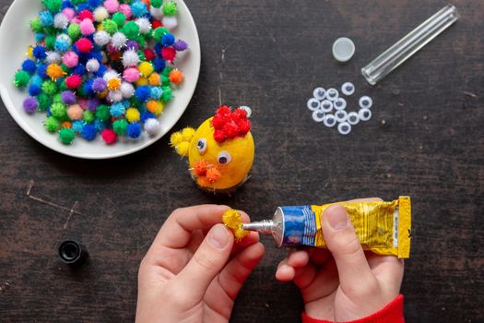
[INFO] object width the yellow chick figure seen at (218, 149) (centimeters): 5.6
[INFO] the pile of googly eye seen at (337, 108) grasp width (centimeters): 5.0
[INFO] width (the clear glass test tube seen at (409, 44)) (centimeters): 1.4
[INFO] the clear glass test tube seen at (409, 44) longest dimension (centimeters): 8.9
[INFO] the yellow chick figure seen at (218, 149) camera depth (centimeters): 49.1
